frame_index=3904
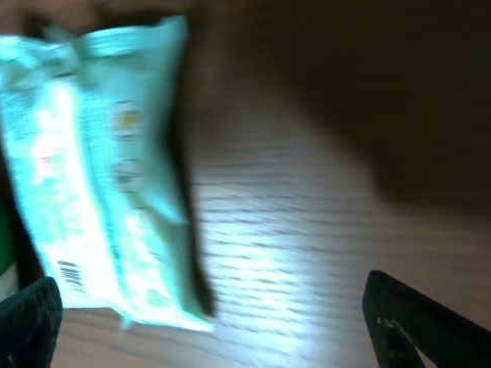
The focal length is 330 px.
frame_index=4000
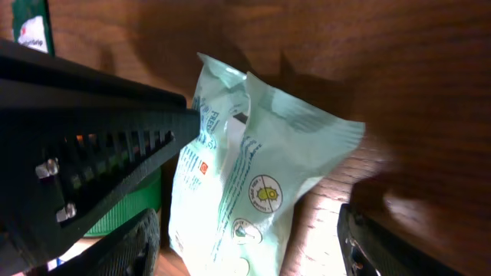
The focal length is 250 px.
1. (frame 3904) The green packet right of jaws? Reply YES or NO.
NO
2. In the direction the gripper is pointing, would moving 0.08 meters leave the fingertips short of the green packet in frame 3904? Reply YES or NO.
NO
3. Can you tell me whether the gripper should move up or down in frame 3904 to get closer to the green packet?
Up
